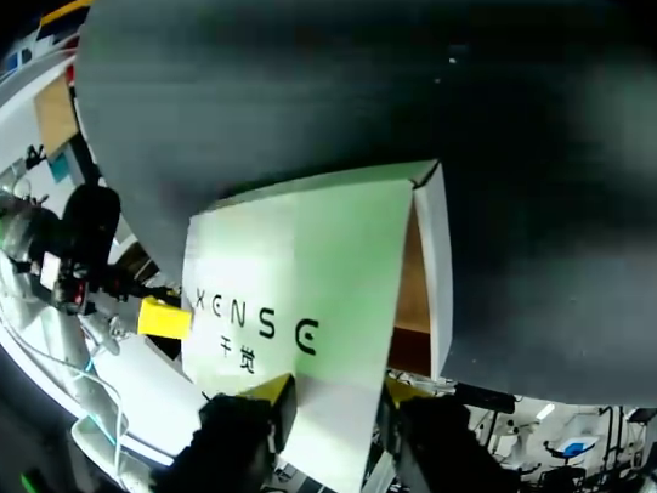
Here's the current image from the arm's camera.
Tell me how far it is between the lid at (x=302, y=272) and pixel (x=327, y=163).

2.8 inches

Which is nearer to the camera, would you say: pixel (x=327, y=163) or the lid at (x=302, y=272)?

The lid at (x=302, y=272)

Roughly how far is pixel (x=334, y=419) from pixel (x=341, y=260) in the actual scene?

2.9 inches

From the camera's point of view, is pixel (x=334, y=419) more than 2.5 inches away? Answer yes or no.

Yes

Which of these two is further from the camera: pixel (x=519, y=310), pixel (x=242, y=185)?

Pixel (x=242, y=185)

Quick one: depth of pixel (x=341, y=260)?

4.0 inches

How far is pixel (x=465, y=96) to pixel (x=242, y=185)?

6.8 inches

